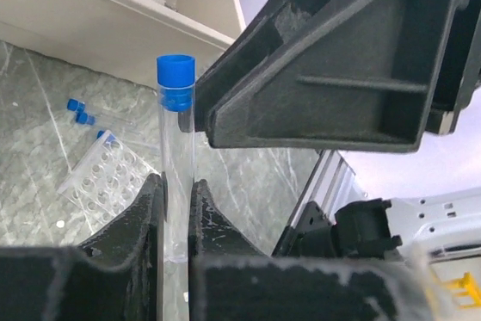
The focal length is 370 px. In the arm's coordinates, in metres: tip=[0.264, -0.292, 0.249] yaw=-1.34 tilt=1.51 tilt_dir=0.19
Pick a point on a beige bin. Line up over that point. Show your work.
Beige bin: pixel (47, 7)
Spot straight below the gripper: (182, 186)
Gap right in the image ≈ -0.062 m
Gap up in the image ≈ 0.227 m
Image right, in the arm's axes = (cos(yaw), sin(yaw)) = (cos(-1.34), sin(-1.34)) = (0.229, -0.973)
Image up, in the arm's axes = (-sin(yaw), cos(yaw)) = (0.973, 0.229)
Move = gap right × image right + gap up × image up = -0.062 × (0.229, -0.973) + 0.227 × (0.973, 0.229) = (0.207, 0.112) m
Target = tip + move = (0.264, -0.292) + (0.207, 0.112) = (0.471, -0.180) m
Distance to move = √(0.207² + 0.112²) = 0.235 m
Lined up before the move (within 0.02 m)? 0.235 ≥ 0.02, so no
